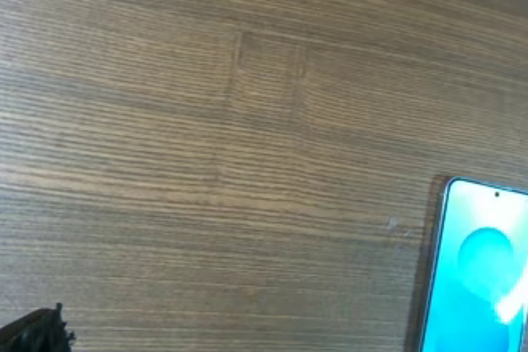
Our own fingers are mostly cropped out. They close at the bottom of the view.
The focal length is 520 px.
jaw tip to the phone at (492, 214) distance: 24.1 cm.
